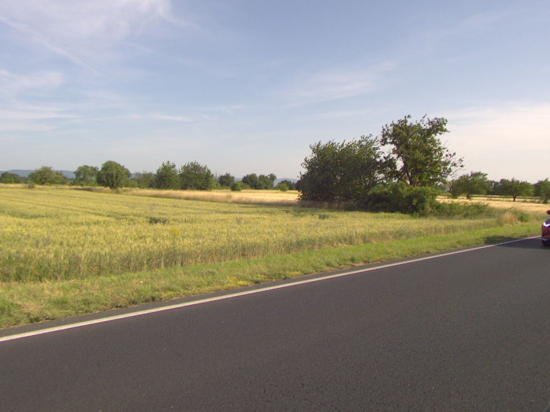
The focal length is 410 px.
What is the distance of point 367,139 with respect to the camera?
44.3 m

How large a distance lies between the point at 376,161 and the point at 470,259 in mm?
31511

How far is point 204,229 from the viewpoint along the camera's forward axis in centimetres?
1519

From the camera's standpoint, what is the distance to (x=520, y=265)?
394 inches

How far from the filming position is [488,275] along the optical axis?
857cm

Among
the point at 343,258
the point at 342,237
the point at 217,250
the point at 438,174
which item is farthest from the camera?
the point at 438,174

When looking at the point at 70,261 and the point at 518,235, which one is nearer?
the point at 70,261

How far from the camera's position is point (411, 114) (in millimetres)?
35592

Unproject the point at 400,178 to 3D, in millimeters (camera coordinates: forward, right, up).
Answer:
(43252, 12516, 2675)

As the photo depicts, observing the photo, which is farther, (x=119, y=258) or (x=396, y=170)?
(x=396, y=170)

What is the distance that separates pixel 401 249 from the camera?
12152mm

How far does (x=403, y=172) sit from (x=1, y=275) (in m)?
37.7

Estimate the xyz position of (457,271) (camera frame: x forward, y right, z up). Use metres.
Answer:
(8.94, 3.70, -1.29)

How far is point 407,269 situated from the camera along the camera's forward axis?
9119mm

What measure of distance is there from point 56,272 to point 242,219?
44.3 feet

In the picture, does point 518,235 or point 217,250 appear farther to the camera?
point 518,235

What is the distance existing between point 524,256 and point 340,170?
3532 cm

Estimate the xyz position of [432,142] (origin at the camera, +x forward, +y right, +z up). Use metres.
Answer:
(37.14, 13.43, 5.32)

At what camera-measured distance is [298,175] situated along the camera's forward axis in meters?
49.6

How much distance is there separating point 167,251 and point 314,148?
124ft

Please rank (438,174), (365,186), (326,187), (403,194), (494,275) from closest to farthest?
(494,275)
(438,174)
(403,194)
(365,186)
(326,187)

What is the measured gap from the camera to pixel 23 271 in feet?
26.5

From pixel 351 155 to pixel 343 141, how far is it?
11.2ft
